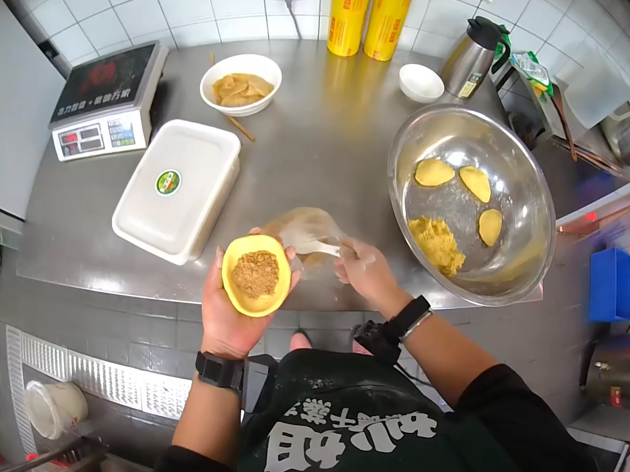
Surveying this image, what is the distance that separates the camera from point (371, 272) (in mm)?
382

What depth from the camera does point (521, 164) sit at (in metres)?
0.515

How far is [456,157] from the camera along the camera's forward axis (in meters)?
0.527

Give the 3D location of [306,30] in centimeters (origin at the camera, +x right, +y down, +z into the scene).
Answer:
(-1.1, -60.8, 68.1)

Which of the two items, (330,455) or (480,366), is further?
(480,366)

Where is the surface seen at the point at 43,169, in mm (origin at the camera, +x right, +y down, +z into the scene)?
(-840, -221, 569)

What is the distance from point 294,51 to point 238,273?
746mm

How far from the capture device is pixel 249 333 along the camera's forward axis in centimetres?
31.0

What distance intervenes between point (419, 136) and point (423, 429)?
52.7 centimetres

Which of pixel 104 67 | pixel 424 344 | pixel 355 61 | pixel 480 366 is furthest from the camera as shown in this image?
pixel 355 61

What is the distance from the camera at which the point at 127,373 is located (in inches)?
44.87

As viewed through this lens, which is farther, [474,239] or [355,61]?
[355,61]

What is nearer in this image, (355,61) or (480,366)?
(480,366)

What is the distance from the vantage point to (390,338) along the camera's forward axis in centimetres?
34.8

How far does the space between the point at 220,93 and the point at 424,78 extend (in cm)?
51.6

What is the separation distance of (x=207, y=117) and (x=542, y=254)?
861 millimetres

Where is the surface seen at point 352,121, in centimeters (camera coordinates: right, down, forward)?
(11.2, -33.0, 77.2)

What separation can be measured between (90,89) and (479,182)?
101.5 cm

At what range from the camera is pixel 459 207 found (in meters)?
0.599

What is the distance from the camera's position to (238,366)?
28.9 cm

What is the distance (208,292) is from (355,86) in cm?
73.1

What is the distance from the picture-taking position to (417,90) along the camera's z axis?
0.630 meters

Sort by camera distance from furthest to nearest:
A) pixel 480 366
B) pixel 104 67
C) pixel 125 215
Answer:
pixel 104 67 > pixel 125 215 > pixel 480 366
